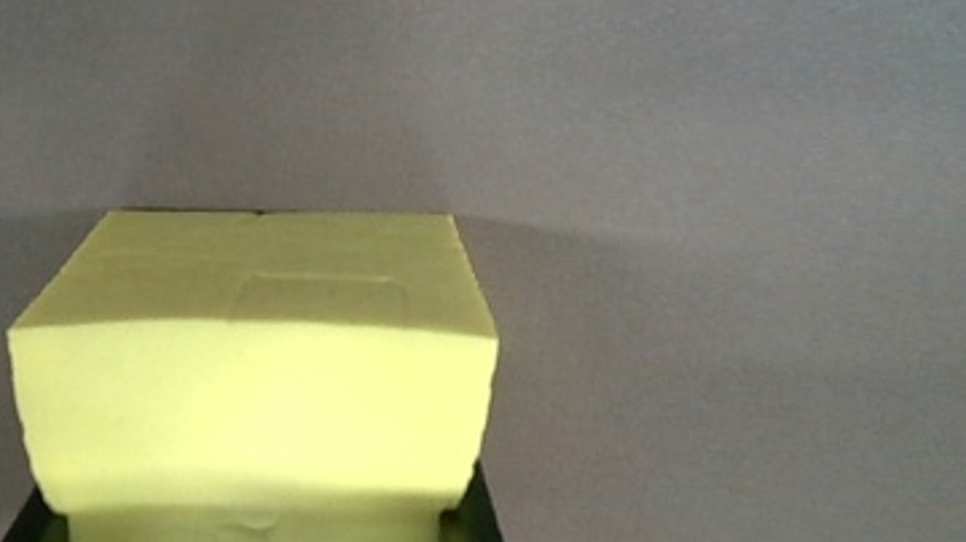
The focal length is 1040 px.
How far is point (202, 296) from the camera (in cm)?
13.6
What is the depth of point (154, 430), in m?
0.130
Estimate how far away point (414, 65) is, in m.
0.181
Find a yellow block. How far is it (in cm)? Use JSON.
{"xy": [250, 393], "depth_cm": 12.9}
